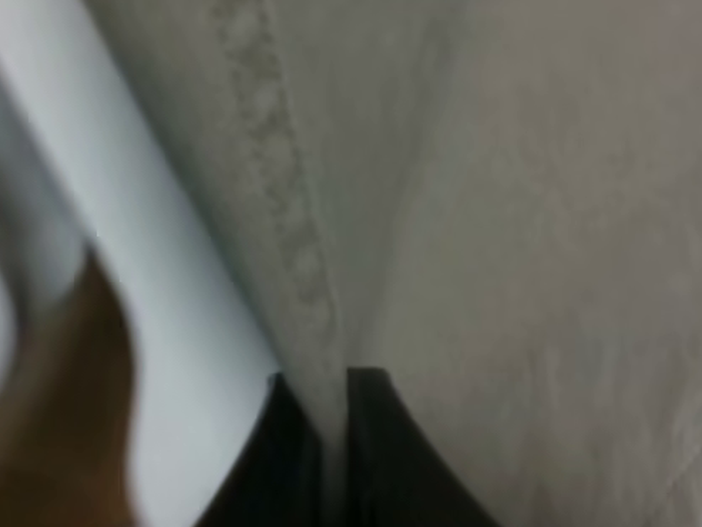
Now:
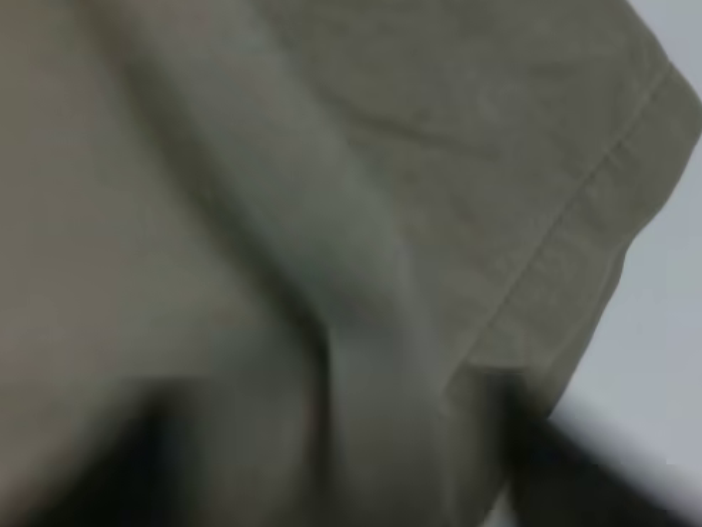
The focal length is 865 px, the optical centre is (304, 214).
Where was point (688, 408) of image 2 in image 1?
out of view
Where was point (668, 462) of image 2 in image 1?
out of view
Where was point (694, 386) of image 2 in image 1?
out of view
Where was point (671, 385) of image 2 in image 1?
out of view
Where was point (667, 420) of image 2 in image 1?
out of view
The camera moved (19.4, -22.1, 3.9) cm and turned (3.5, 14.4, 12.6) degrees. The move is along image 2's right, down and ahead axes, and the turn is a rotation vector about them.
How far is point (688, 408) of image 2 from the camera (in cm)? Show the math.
Same point in image 1: out of view, so can't triangulate
Depth by eye ≈ 27.1 cm
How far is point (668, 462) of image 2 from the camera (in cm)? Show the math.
Same point in image 1: out of view, so can't triangulate
Depth by eye ≈ 27.2 cm
